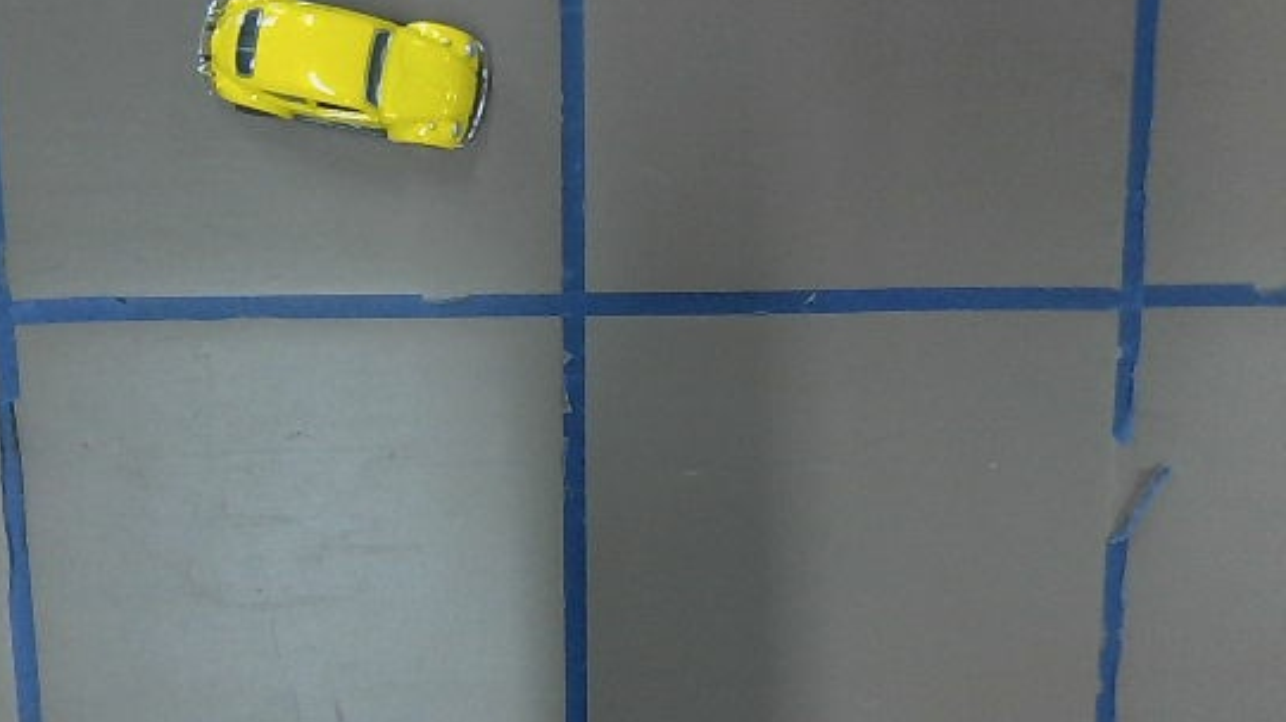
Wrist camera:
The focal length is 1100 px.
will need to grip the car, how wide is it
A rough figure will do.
The car measures 45 millimeters across.

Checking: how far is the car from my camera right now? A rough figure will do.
Relative to the camera, the car sits at a depth of 435 millimeters.

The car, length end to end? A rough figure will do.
The longest side of the car is approximately 120 millimeters.

